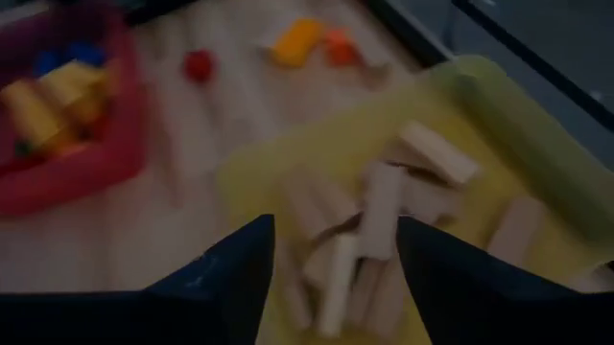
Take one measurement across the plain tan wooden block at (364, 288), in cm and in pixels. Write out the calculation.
Actual span: about 4.8 cm
Edges: (352, 323), (374, 260)
Apparent span = sqrt((374 - 352)^2 + (323 - 260)^2) = 67 px
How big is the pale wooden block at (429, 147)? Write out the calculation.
Actual span: about 7.3 cm
Edges: (403, 128), (470, 179)
Apparent span = sqrt((470 - 403)^2 + (179 - 128)^2) = 84 px
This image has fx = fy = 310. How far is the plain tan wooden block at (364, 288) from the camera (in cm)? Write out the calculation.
Distance = focal length * actual span / apparent span = 310 * 4.8 / 67 = 22.2 cm
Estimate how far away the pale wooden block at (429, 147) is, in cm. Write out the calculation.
Distance = focal length * actual span / apparent span = 310 * 7.3 / 84 = 26.9 cm
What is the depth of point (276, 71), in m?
0.390
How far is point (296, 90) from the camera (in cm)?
37.1
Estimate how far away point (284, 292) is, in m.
0.242
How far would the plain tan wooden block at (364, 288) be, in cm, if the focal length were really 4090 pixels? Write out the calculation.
Distance = focal length * actual span / apparent span = 4090 * 4.8 / 67 = 293.0 cm
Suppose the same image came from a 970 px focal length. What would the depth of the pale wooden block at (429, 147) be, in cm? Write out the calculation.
Distance = focal length * actual span / apparent span = 970 * 7.3 / 84 = 84.3 cm
